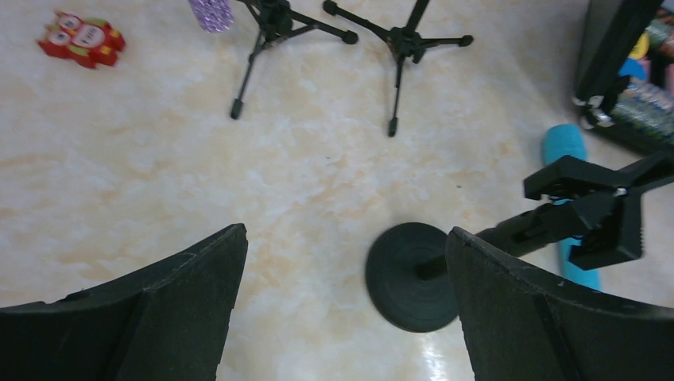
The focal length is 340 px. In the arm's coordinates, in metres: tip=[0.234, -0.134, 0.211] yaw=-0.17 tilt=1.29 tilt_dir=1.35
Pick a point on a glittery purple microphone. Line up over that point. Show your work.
Glittery purple microphone: at (209, 16)
Where the gripper would land: (305, 292)
Error right in the image ≈ -0.118 m
Error up in the image ≈ 0.261 m
Image right, in the arm's axes = (cos(yaw), sin(yaw)) = (cos(-0.17), sin(-0.17)) = (0.986, -0.169)
Image up, in the arm's axes = (-sin(yaw), cos(yaw)) = (0.169, 0.986)
Move = error right * image right + error up * image up = -0.118 * (0.986, -0.169) + 0.261 * (0.169, 0.986) = (-0.072, 0.277) m
New position = tip + move = (0.234, -0.134) + (-0.072, 0.277) = (0.162, 0.143) m
Distance to move = sqrt((-0.072)^2 + 0.277^2) = 0.286 m
Lined up already (within 0.02 m)? 0.286 >= 0.02, so no
